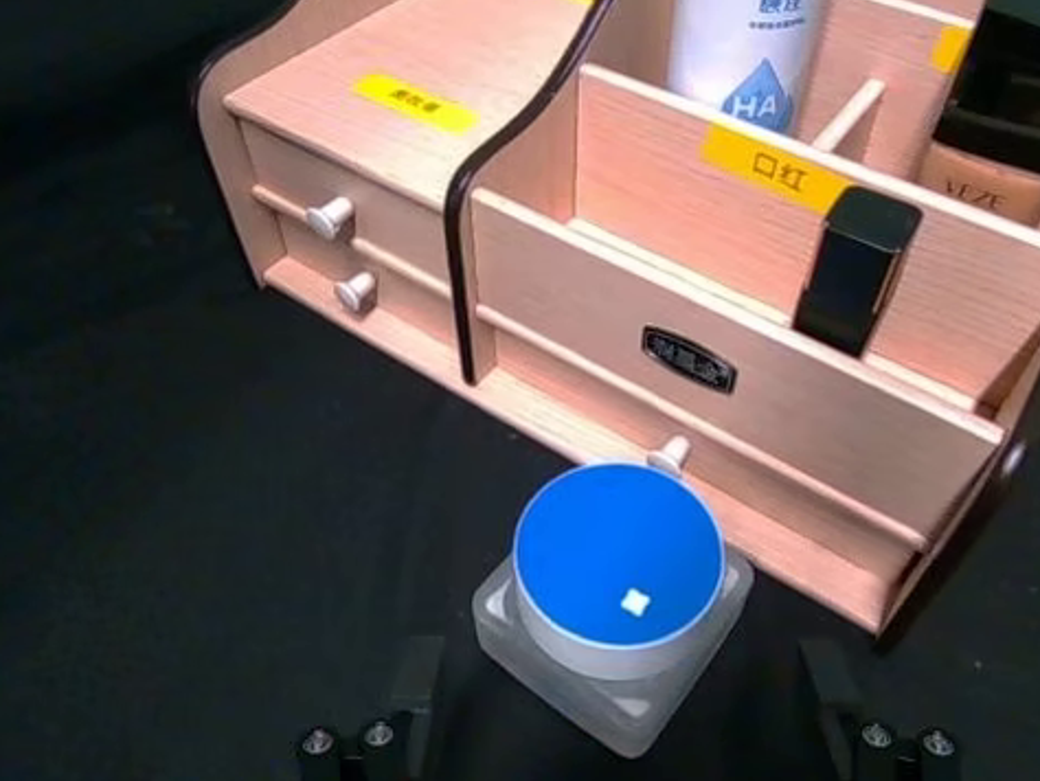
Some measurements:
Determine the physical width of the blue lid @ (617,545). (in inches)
2.1 inches.
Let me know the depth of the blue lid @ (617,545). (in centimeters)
22.0 centimeters.
